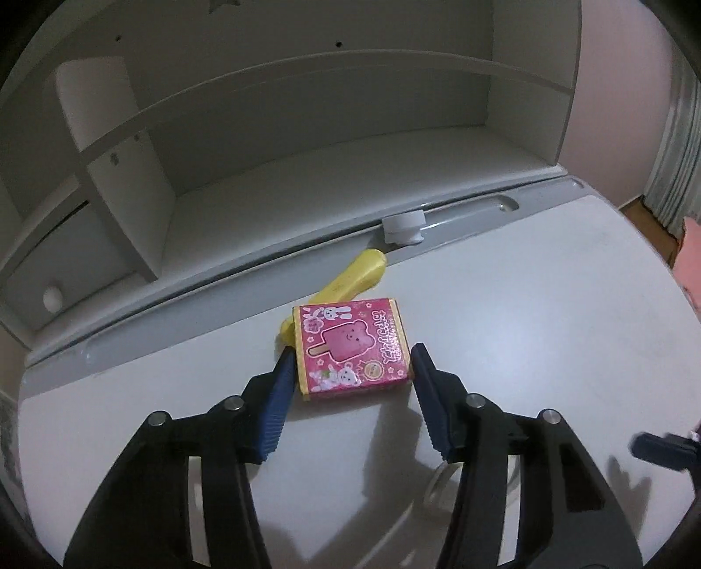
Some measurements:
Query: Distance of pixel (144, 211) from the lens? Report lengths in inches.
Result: ~7.3 in
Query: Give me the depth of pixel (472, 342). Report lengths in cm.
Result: ~13.2 cm
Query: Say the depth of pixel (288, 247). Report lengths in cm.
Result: ~18.3 cm
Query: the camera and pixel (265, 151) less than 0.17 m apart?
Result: no
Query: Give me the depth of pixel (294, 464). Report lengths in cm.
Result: ~10.0 cm
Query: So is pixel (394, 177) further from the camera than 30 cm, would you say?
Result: no
